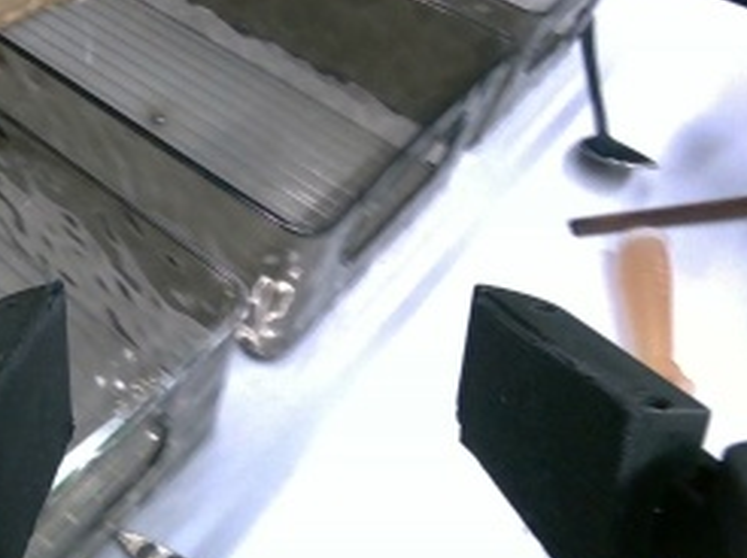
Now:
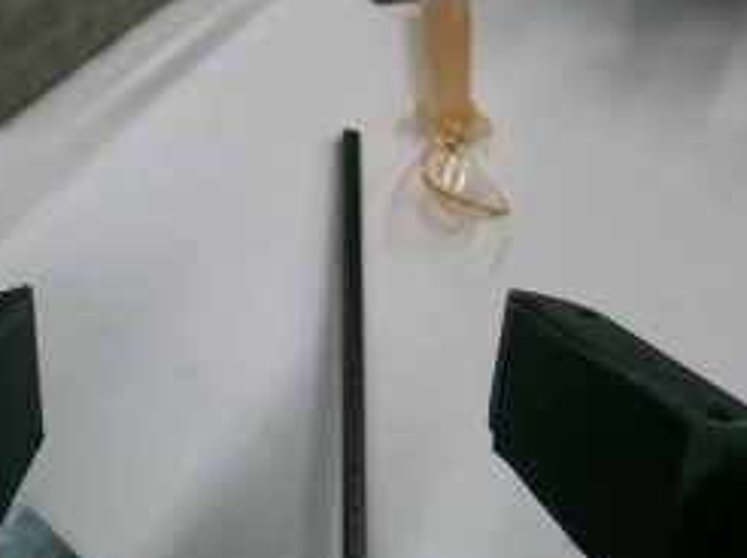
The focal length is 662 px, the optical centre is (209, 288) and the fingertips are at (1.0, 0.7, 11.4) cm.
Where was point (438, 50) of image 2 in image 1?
[640, 300]
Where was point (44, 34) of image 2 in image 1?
[324, 289]
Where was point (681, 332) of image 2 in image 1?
out of view
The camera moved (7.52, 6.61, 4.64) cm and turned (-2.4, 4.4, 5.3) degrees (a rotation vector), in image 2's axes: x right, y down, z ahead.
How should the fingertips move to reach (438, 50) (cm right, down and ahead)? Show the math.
Same point in image 1: (640, 300)
Lens distortion: small
Without the rotation = (640, 300) rotated by (2.4, -4.4, -5.3) degrees = (570, 237)
Parallax in y = 237 - 50 = 187 px
Pixels from centre = 237 - 288 = -51 px
Depth = (focal length * move down - pixels from centre * move ahead) / parallax = (662 * 6.61 - (-51) * 4.64) / 187 = (4375.82 - (-236.64)) / 187 = 4612.46 / 187 = 24.7 cm
Right of the camera = (x - centre x) * depth / focal length = (438 - 209) * 24.7 / 662 = 8.5 cm
Down from the camera = (y - centre y) * depth / focal length = (50 - 288) * 24.7 / 662 = -8.9 cm
From the fingertips = (right, down, depth) - fingertips = (8.5, -8.9, 24.7) - (1.0, 0.7, 11.4) = (7.5, -9.6, 13.3) cm
Would the fingertips close on that exact spot? no
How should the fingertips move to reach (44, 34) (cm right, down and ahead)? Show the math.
Same point in image 1: (324, 289)
Lens distortion: small
Without the rotation = (324, 289) rotated by (2.4, -4.4, -5.3) degrees = (271, 253)
Parallax in x = 271 - 44 = 227 px
Pixels from centre = 271 - 209 = 62 px
Depth = (focal length * move right - pixels from centre * move ahead) / parallax = (662 * 7.52 - 62 * 4.64) / 227 = (4978.24 - 287.68) / 227 = 4690.56 / 227 = 20.7 cm
Right of the camera = (x - centre x) * depth / focal length = (44 - 209) * 20.7 / 662 = -5.2 cm
Down from the camera = (y - centre y) * depth / focal length = (34 - 288) * 20.7 / 662 = -7.9 cm
From the fingertips = (right, down, depth) - fingertips = (-5.2, -7.9, 20.7) - (1.0, 0.7, 11.4) = (-6.2, -8.6, 9.3) cm
Would the fingertips close on that exact spot? no
